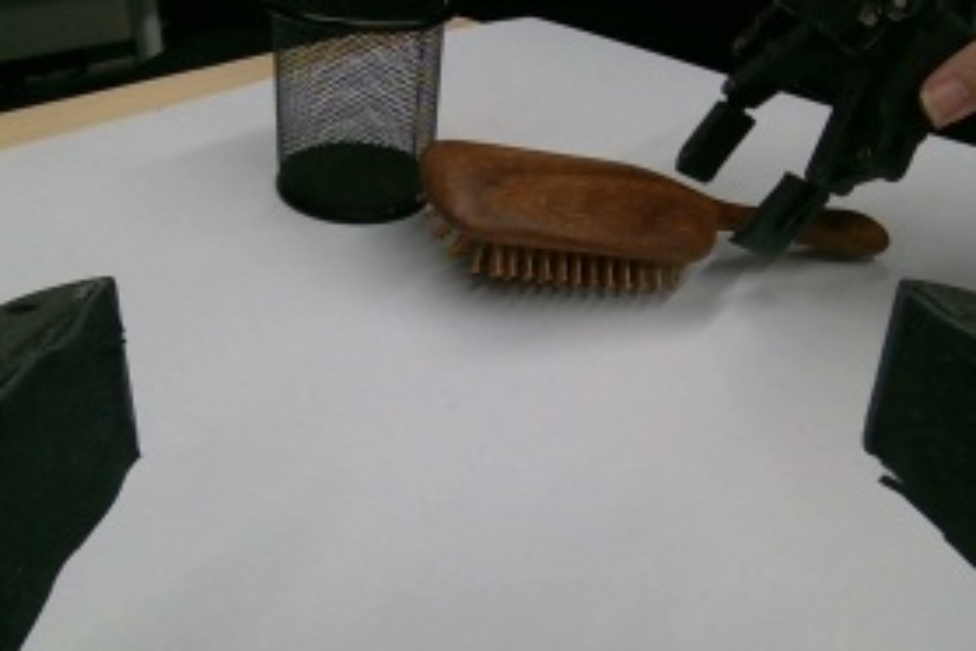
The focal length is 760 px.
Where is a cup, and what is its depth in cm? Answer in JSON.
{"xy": [330, 120], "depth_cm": 34.7}
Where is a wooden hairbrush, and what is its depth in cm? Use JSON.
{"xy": [557, 218], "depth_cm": 31.1}
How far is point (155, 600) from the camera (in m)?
0.203
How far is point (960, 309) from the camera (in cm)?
8.0
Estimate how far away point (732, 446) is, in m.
0.273
